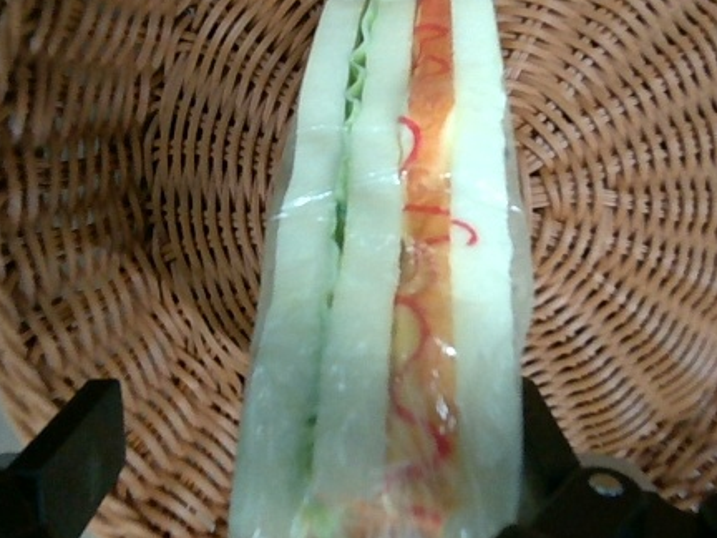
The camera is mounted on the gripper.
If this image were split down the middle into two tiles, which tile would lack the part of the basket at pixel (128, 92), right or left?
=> Right
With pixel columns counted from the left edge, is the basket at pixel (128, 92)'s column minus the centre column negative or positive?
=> Negative
